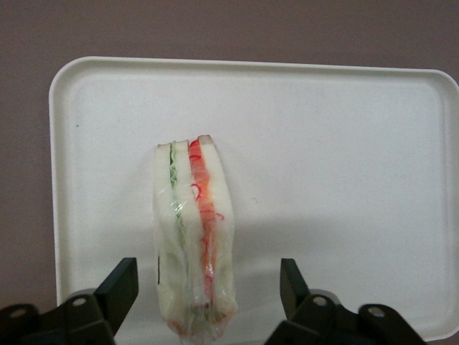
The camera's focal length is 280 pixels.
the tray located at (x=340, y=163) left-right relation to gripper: Right
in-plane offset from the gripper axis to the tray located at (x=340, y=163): 11.7 cm right; 4.7 cm up
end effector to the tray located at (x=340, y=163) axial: 11.2 cm
